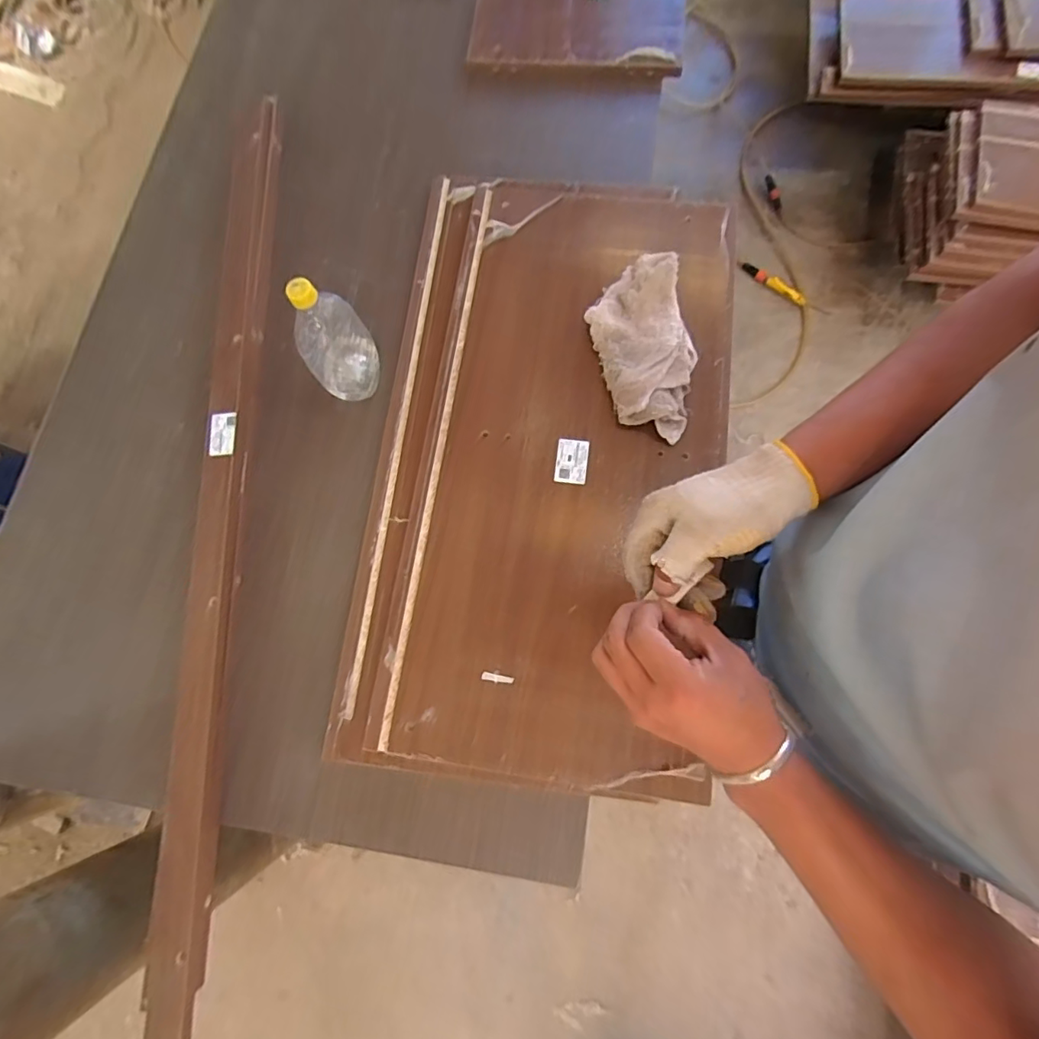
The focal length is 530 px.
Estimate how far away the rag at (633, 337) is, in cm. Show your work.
Edge pixels: (635, 259), (672, 445)
True span ≈ 25.7 cm
Span in the image = √((672 - 635)² + (445 - 259)²) = 190 px
Distance from the camera = focal length × true span / span in the image = 530 × 25.7 / 190 = 71.7 cm
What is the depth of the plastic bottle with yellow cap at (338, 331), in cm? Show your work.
Edge pixels: (292, 278), (369, 397)
True span ≈ 18.3 cm
Span in the image = √((369 - 292)² + (397 - 278)²) = 142 px
Distance from the camera = focal length × true span / span in the image = 530 × 18.3 / 142 = 68.3 cm
